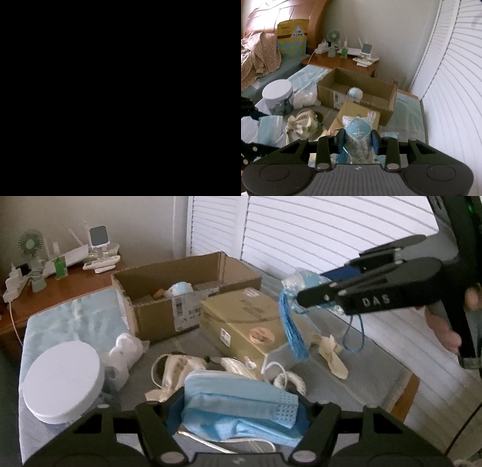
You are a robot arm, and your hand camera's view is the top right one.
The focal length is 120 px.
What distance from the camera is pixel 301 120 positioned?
0.833 ft

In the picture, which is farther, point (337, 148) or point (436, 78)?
point (436, 78)

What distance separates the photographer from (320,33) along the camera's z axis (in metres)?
0.85

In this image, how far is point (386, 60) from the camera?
3.178 ft

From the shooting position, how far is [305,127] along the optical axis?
0.24m

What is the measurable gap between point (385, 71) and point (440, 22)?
0.65 meters

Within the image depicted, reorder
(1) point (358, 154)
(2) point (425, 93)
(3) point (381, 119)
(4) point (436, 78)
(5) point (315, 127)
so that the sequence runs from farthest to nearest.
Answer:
(2) point (425, 93) → (4) point (436, 78) → (3) point (381, 119) → (5) point (315, 127) → (1) point (358, 154)

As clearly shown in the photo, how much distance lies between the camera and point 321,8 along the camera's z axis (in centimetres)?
70.0

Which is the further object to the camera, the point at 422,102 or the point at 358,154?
the point at 422,102

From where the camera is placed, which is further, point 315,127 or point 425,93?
point 425,93

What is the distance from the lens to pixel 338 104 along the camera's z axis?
1.087 ft

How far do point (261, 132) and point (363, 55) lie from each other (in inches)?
34.10

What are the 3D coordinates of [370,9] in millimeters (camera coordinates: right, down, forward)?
(78, -721, 757)

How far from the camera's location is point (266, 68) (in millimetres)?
595

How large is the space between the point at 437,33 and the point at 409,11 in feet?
0.96

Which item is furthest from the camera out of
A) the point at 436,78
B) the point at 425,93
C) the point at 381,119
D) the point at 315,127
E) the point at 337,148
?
the point at 425,93

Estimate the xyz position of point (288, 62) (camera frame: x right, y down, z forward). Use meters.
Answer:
(-0.522, -0.264, 0.710)

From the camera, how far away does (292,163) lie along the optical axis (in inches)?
1.93

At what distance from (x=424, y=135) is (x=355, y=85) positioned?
29.5 centimetres

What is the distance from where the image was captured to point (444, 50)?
0.38 metres

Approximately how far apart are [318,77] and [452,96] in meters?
0.50

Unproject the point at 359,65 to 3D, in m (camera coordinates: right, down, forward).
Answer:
(-0.014, -0.216, 0.779)

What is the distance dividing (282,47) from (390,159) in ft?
3.17
